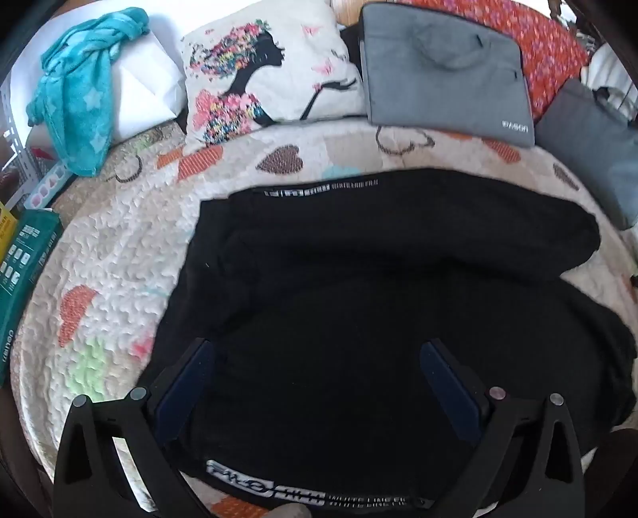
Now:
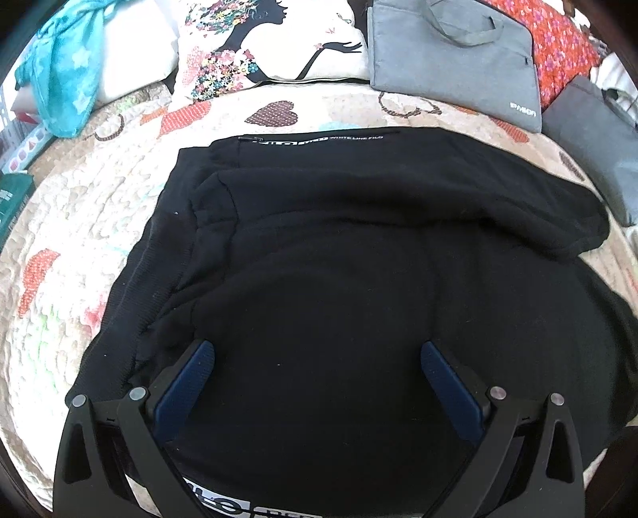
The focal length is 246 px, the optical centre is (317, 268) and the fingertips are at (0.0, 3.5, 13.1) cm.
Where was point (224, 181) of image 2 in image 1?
[245, 240]
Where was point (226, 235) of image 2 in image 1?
[250, 284]
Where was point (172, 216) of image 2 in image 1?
[204, 268]
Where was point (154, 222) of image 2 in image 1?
[189, 274]
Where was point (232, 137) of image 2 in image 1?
[246, 190]
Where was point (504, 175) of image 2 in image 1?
[489, 210]
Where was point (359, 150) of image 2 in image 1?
[358, 200]
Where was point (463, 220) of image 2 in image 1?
[451, 261]
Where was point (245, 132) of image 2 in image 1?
[257, 182]
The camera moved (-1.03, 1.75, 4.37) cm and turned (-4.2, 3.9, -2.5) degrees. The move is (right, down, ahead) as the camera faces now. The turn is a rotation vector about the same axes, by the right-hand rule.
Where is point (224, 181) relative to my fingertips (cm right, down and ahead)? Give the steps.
Match in image 1: (245, 240)
Lens distortion: too large to triangulate
Depth ≈ 14.7 cm
Right of the camera ≈ -6.1 cm
Down from the camera ≈ -5.8 cm
Offset = (right, down, depth) - fingertips = (-6.1, -5.8, 14.7) - (0.0, 3.5, 13.1) = (-6.1, -9.3, 1.6) cm
Between the fingers? no
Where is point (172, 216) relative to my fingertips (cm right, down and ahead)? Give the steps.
Match in image 1: (204, 268)
Lens distortion: too large to triangulate
Depth ≈ 14.5 cm
Right of the camera ≈ -10.0 cm
Down from the camera ≈ -3.6 cm
Offset = (right, down, depth) - fingertips = (-10.0, -3.6, 14.5) - (0.0, 3.5, 13.1) = (-10.0, -7.1, 1.4) cm
Between the fingers? no
